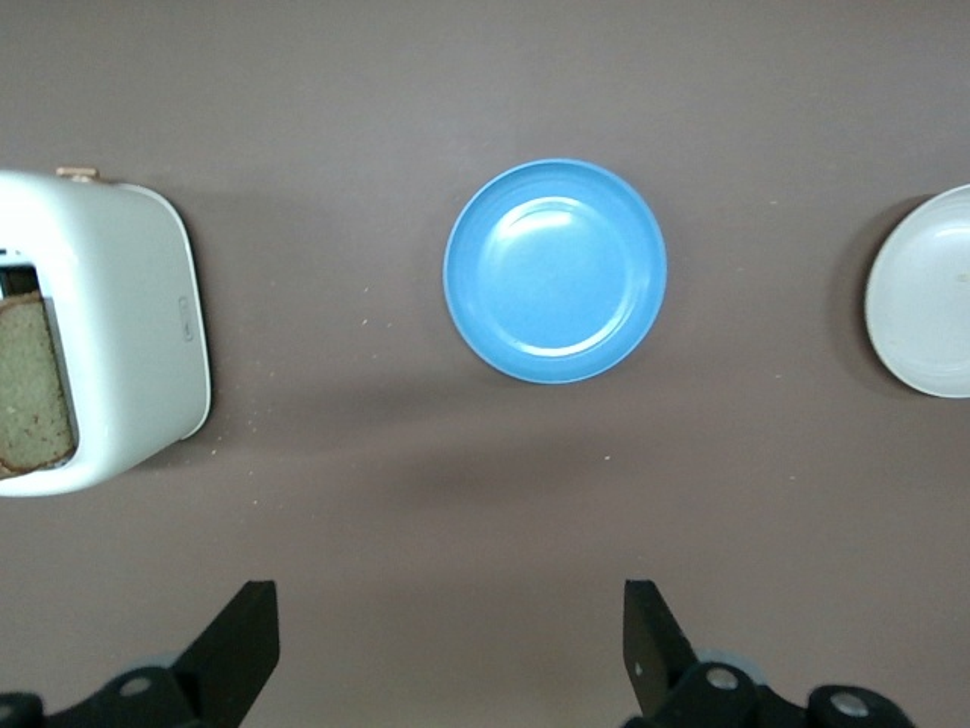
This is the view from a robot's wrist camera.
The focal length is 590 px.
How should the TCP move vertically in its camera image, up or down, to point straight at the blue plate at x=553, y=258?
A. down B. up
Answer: B
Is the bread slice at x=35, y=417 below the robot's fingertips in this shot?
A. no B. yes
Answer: A
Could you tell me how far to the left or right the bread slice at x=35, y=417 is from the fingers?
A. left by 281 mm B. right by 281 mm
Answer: A
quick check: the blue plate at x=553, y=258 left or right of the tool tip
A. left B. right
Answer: B
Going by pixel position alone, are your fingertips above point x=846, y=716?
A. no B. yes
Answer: B
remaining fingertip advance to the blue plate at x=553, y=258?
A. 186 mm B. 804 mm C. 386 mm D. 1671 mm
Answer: C
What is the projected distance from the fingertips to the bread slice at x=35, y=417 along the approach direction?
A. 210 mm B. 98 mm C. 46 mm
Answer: A
